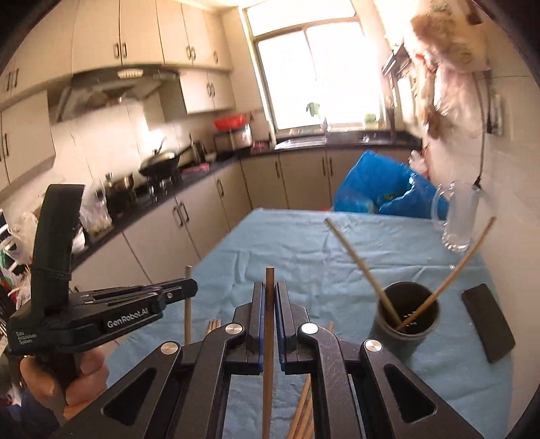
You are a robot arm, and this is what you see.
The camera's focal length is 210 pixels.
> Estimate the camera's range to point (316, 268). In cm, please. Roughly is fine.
41 centimetres, roughly.
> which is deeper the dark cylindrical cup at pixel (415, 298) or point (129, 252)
Probably point (129, 252).
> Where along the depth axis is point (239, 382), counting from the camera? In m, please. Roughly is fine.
Its depth is about 0.23 metres.
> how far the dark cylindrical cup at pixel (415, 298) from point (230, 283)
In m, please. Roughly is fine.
Close to 0.34 metres.
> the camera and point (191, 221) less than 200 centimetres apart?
yes
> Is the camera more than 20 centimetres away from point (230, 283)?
yes
